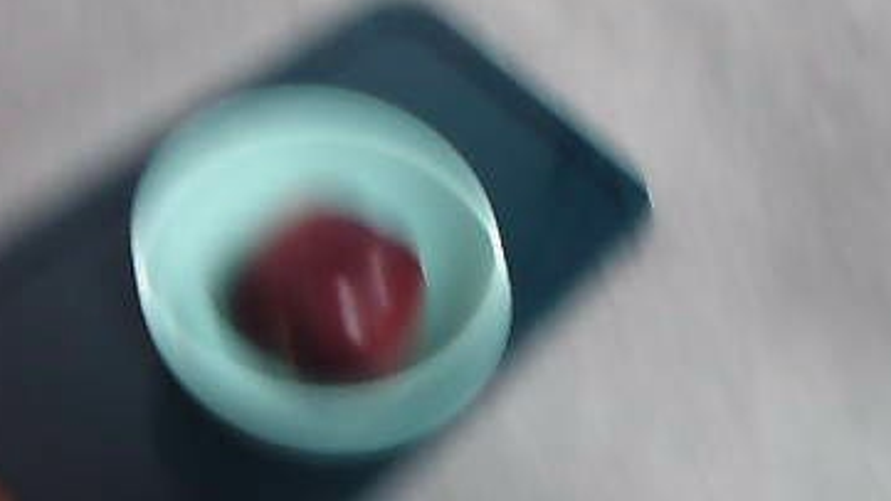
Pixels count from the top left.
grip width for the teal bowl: 12 centimeters
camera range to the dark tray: 39 centimeters
